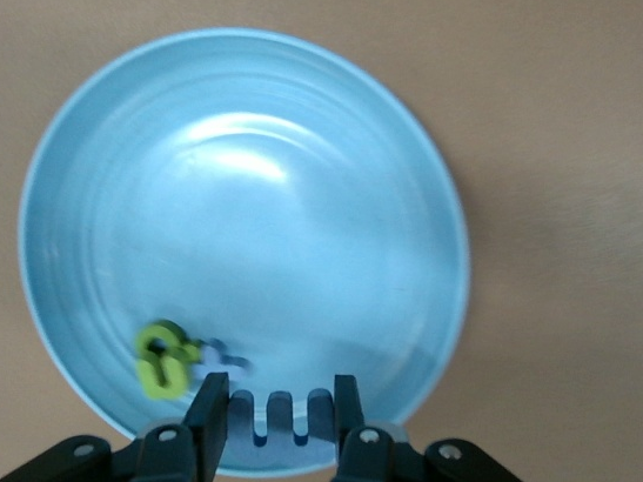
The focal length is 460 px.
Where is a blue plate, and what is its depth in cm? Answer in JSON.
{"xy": [232, 186], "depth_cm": 21.3}
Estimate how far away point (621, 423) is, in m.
0.213
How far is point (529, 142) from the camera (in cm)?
19.4
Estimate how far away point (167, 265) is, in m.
0.225
